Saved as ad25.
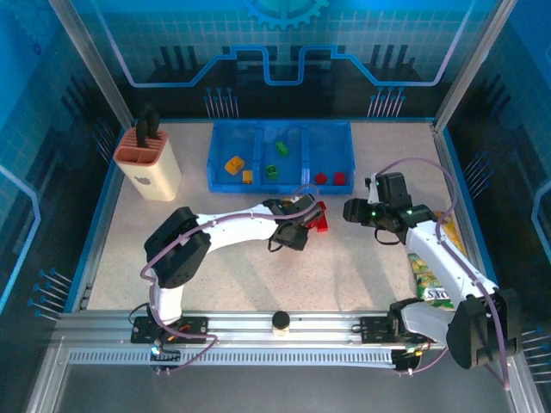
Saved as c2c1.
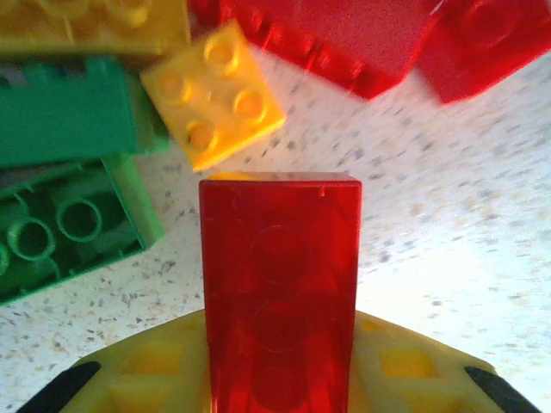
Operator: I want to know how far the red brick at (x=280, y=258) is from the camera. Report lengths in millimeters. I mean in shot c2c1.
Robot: Approx. 65 mm.
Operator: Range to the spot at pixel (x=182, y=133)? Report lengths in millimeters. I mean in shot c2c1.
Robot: Approx. 96 mm.
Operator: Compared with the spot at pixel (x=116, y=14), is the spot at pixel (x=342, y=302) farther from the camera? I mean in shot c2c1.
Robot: No.
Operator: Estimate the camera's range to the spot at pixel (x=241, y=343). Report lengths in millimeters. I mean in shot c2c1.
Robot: Approx. 68 mm.
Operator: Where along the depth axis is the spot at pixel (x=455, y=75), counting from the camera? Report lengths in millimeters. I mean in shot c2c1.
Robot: Approx. 96 mm.
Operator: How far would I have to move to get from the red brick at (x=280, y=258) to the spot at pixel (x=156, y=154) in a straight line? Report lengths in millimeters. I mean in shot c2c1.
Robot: Approx. 73 mm.
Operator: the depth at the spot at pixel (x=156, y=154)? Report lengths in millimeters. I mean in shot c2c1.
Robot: Approx. 117 mm.
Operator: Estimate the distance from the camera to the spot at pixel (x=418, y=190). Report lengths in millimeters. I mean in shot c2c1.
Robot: Approx. 120 mm.
